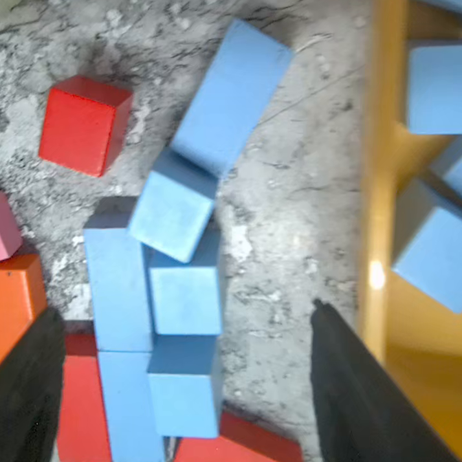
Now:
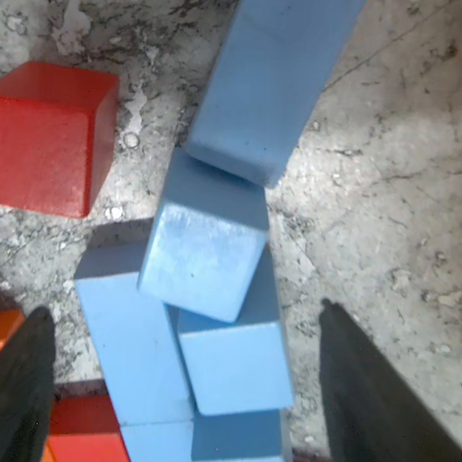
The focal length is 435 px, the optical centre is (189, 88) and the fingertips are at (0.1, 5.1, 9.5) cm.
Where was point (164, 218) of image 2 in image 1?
[150, 184]
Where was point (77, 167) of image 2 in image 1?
[100, 143]
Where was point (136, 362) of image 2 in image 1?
[117, 299]
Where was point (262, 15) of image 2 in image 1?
[226, 66]
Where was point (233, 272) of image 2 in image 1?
[191, 226]
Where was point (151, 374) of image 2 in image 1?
[126, 310]
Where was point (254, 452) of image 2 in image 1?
[191, 371]
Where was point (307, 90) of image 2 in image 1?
[250, 117]
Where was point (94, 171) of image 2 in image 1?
[110, 149]
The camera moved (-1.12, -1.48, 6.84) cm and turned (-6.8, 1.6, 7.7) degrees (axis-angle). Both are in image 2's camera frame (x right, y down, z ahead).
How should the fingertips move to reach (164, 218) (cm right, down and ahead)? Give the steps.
In image 1: (150, 184)
Lens distortion: small
With the camera's turn undone = (150, 184) rotated by (6.8, -1.6, -7.7) degrees = (148, 136)
Shift in y = 136 - 218 = -82 px
Pixels from centre = 136 - 88 = 48 px
Depth = (focal length * move down - pixels from centre * move ahead) / shift = (435 * (-1.48) - 48 * 6.84) / (-82) = (-643.8 - 328.32) / (-82) = -972.12 / (-82) = 11.9 cm
Right of the camera ~ -0.7 cm
Down from the camera ~ 3.3 cm
Offset = (right, down, depth) - fingertips = (-0.7, 3.3, 11.9) - (0.1, 5.1, 9.5) = (-0.8, -1.8, 2.4) cm
Would closing now pinch that exact spot? no
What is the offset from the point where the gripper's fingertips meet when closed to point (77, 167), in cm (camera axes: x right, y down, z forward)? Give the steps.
In image 1: (100, 143)
Lens distortion: small
With the camera's turn undone = (100, 143) rotated by (6.8, -1.6, -7.7) degrees = (93, 104)
Shift in y = 104 - 167 = -63 px
Pixels from centre = 104 - 88 = 16 px
Depth = (focal length * move down - pixels from centre * move ahead) / shift = (435 * (-1.48) - 16 * 6.84) / (-63) = (-643.8 - 109.44) / (-63) = -753.24 / (-63) = 12.0 cm
Right of the camera ~ -3.1 cm
Down from the camera ~ 2.0 cm
Offset = (right, down, depth) - fingertips = (-3.1, 2.0, 12.0) - (0.1, 5.1, 9.5) = (-3.2, -3.1, 2.5) cm
Would closing now pinch that exact spot? no
